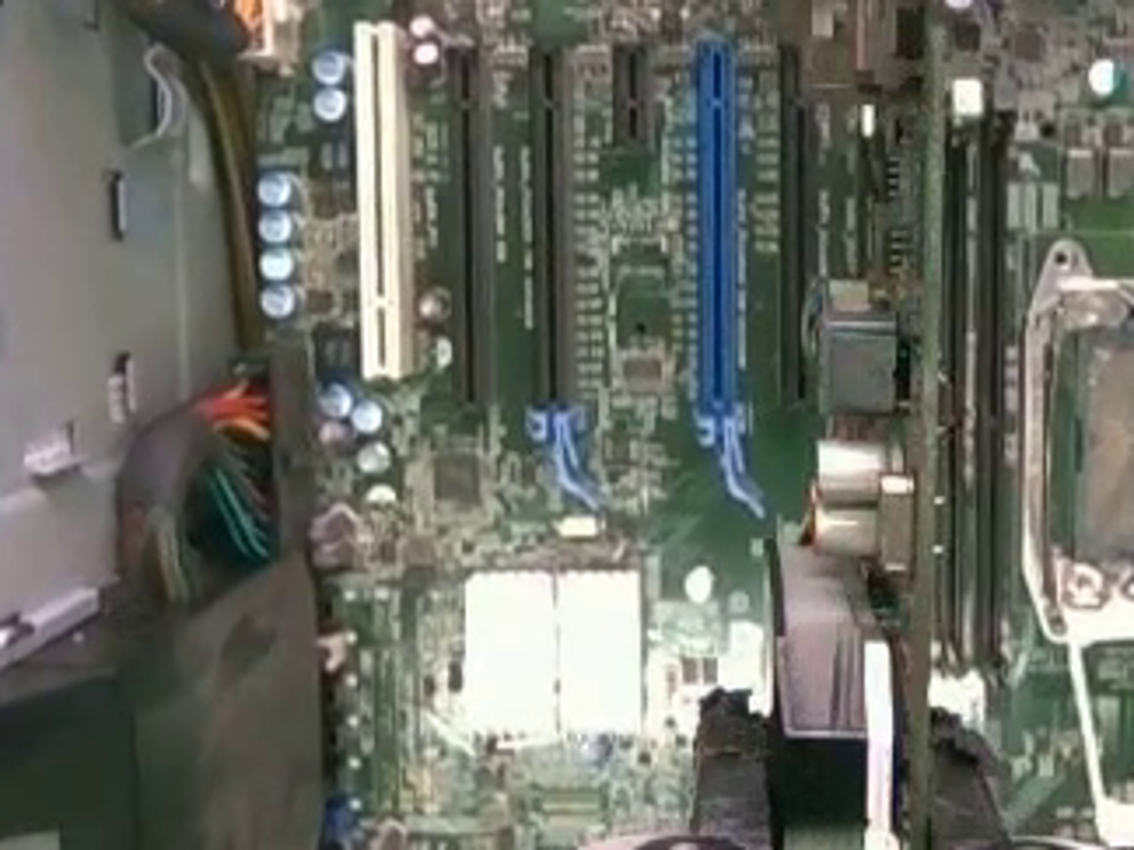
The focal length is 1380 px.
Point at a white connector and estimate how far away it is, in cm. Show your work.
Position in the image: (379, 50)
Edge pixels: (383, 26), (383, 379)
Size in the image = 379 - 26 = 353 px
Physical size: about 8.5 cm
Distance from the camera = focal length * physical size / size in the image = 1380 * 8.5 / 353 = 33.2 cm
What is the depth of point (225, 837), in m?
0.277
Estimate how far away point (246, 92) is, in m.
0.337
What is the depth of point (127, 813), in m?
0.239
